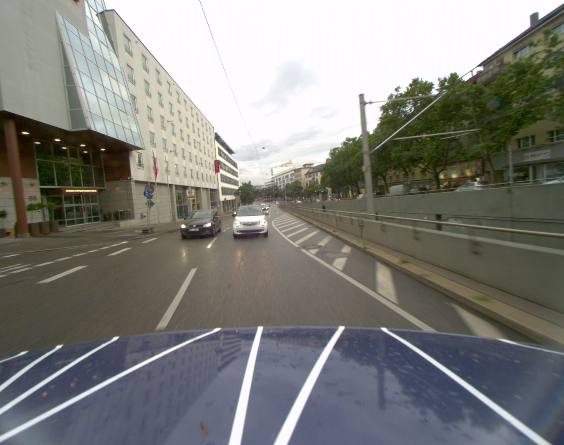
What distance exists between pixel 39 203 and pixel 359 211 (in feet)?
106

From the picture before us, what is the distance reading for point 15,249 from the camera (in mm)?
9597

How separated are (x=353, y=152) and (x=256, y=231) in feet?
188

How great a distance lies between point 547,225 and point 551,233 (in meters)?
0.31

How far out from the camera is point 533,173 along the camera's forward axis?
114 feet

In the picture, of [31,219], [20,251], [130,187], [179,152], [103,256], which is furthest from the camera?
[179,152]

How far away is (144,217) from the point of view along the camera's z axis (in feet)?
76.8

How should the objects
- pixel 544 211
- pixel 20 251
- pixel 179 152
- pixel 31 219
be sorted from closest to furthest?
pixel 20 251 < pixel 544 211 < pixel 31 219 < pixel 179 152

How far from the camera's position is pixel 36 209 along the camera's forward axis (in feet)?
40.6

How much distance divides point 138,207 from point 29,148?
9.31 meters

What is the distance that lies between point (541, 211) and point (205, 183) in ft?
142

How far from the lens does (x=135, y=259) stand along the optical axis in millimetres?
7756

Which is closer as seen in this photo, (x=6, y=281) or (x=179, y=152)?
(x=6, y=281)

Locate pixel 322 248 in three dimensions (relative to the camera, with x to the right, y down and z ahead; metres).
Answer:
(1.39, 0.90, 8.84)

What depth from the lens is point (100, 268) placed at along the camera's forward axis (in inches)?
266

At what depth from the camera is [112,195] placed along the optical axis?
20.8 meters

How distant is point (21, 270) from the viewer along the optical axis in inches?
261

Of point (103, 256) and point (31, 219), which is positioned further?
point (31, 219)

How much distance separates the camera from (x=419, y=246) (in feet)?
18.2

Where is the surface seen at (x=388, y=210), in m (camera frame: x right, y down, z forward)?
(10.31, -1.30, 24.92)

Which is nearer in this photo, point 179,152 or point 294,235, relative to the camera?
point 294,235

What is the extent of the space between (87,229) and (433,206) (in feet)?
81.2

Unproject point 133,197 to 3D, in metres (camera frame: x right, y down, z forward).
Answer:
(-13.93, -2.27, 20.98)
